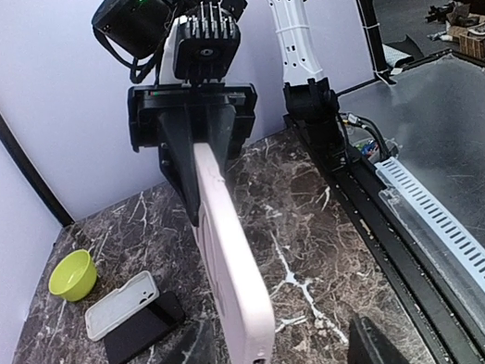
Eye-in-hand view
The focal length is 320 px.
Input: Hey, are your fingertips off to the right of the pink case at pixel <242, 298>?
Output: yep
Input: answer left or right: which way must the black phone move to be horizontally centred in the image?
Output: right
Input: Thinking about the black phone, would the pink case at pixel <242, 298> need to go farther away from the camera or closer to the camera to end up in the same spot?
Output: farther
